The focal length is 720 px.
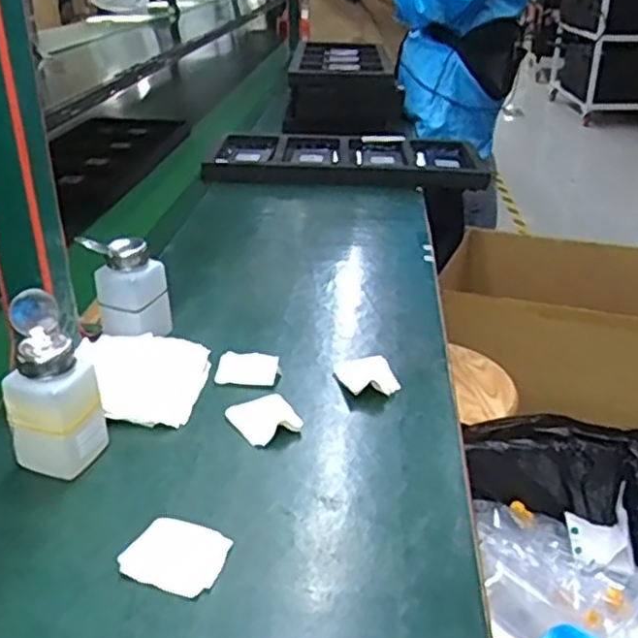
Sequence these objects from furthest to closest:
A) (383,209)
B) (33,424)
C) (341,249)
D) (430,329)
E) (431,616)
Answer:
(383,209)
(341,249)
(430,329)
(33,424)
(431,616)

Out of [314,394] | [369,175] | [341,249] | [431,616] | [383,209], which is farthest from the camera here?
[369,175]

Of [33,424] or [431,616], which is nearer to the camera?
[431,616]

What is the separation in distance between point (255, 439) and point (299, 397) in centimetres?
7.4

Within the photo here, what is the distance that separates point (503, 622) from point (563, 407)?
0.827 meters

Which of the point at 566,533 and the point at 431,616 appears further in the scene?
the point at 566,533

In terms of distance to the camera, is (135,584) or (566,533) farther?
(566,533)

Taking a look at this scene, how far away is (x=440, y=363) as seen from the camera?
674 millimetres

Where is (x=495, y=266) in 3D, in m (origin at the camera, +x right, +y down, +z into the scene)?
(0.401, -0.120, 1.622)

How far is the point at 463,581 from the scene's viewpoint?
456 millimetres

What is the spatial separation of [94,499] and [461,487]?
267mm

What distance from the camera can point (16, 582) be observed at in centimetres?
44.2

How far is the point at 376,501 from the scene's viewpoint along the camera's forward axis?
516mm

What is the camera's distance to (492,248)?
157.8 cm

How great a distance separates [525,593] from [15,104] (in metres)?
0.597

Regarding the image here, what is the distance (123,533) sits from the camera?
1.577ft

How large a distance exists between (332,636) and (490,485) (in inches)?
17.89

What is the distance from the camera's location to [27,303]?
1.621 feet

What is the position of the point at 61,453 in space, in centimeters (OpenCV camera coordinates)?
(-18.8, 9.8, 52.0)

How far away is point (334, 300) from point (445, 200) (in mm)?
789

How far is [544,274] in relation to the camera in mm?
1594

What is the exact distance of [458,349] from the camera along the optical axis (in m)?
1.273

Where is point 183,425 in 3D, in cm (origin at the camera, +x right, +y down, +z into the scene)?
(-11.1, 8.7, 58.6)
